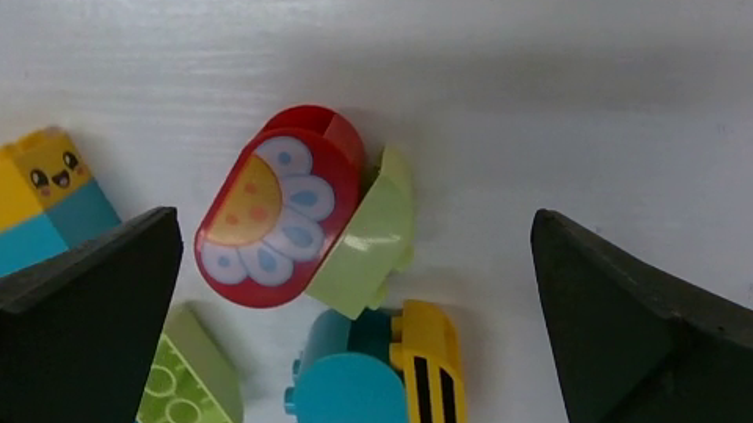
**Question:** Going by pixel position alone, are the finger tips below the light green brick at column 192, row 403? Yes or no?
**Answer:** No

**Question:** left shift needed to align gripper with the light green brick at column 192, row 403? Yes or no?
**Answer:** Yes

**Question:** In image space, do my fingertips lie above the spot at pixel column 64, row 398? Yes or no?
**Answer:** Yes

